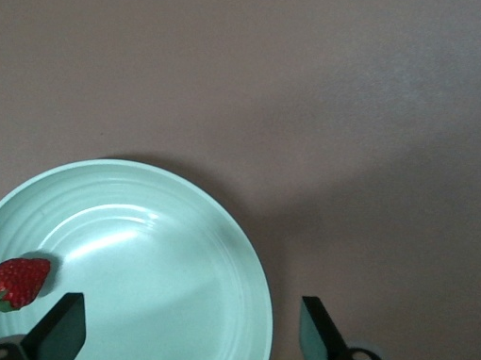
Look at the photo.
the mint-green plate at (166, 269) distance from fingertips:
0.079 metres.
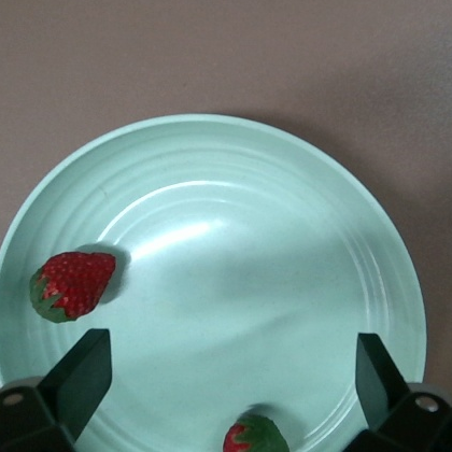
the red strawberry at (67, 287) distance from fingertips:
0.082 metres.
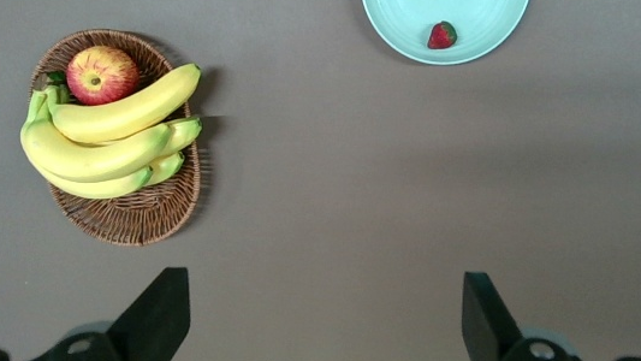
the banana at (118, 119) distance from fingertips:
0.445 metres.
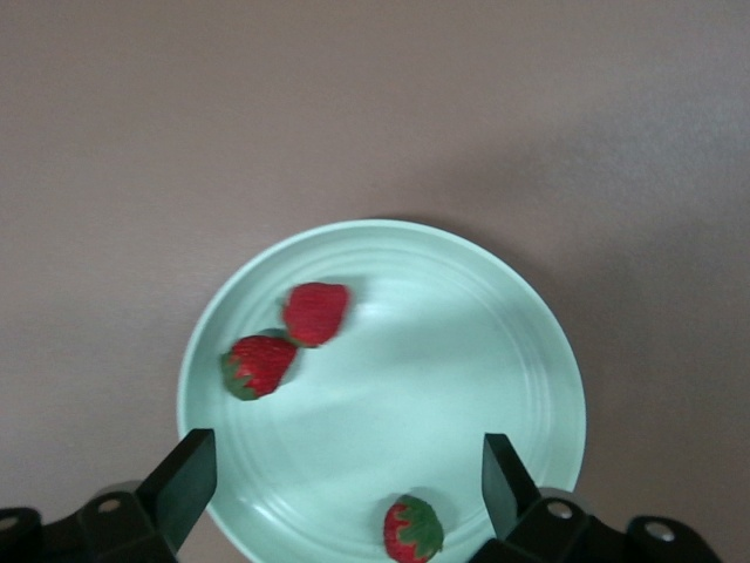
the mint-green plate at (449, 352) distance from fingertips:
0.089 metres.
